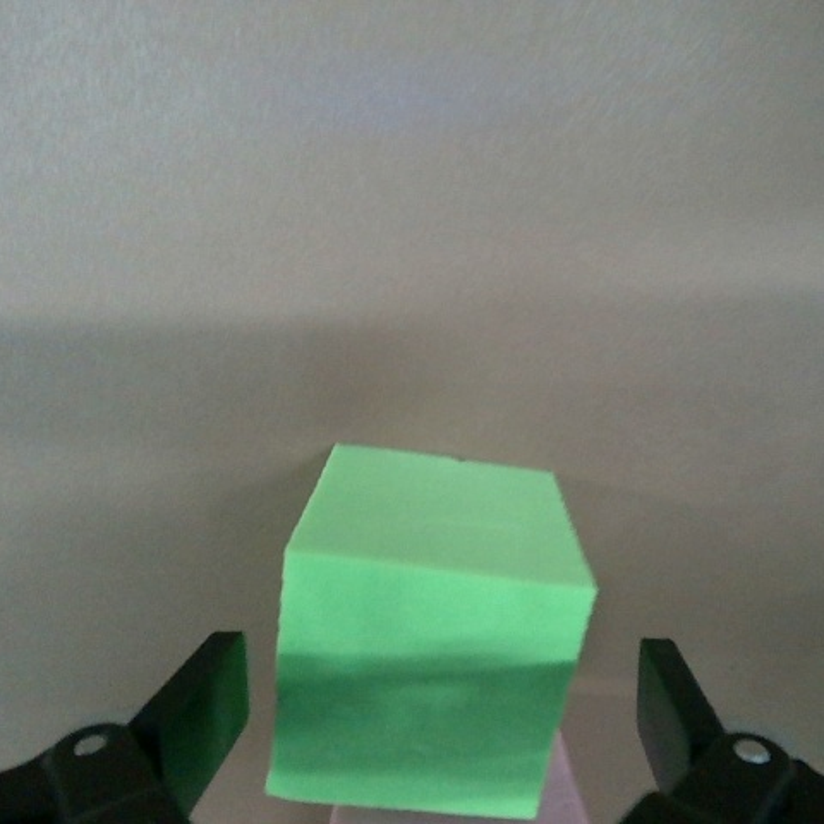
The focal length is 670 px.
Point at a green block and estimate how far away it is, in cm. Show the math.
Position in the image: (440, 587)
Edge pixels: (280, 619), (580, 646)
Size in pixels = sqrt((580 - 280)^2 + (646 - 619)^2) = 301 px
Actual size ≈ 5.6 cm
Depth = focal length * actual size / size in pixels = 670 * 5.6 / 301 = 12.5 cm
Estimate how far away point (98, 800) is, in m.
0.09
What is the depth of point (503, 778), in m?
0.13
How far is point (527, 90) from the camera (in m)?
0.15
